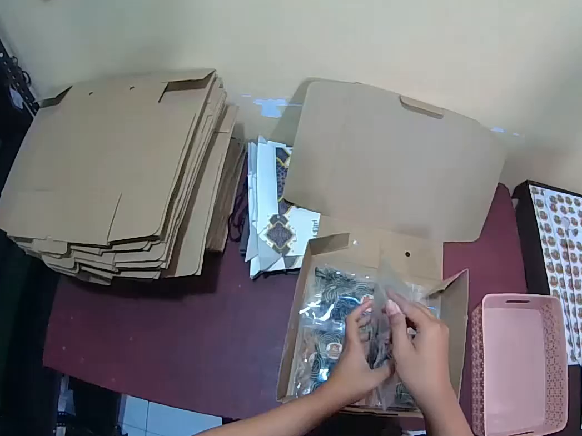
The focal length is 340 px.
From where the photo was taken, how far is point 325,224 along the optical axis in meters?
0.775

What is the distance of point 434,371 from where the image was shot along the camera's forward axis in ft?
1.049

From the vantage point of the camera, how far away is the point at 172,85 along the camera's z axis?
0.642 m

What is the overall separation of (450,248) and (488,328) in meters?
0.231

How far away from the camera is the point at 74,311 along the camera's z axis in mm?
707

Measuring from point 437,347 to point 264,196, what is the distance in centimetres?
52.7

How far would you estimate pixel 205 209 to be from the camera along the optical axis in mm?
617

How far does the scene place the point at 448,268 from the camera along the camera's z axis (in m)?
0.725

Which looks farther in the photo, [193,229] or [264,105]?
[264,105]

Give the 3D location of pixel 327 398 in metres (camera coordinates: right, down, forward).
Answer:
(0.040, 0.225, 0.383)

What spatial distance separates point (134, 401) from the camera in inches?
47.38

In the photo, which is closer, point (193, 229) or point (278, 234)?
point (193, 229)

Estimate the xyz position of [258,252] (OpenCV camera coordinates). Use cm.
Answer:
(-6.8, 7.2, 71.0)

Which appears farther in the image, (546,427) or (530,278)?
(530,278)

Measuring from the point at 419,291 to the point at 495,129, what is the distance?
42.1 cm

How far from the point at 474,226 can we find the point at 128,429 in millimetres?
1568

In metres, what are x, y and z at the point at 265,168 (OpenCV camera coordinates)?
(-0.060, -0.116, 0.794)

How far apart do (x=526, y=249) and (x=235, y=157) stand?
786 millimetres

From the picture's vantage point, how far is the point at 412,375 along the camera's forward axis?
1.067 ft

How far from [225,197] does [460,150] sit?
56.1 cm

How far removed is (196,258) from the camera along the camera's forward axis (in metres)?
0.577
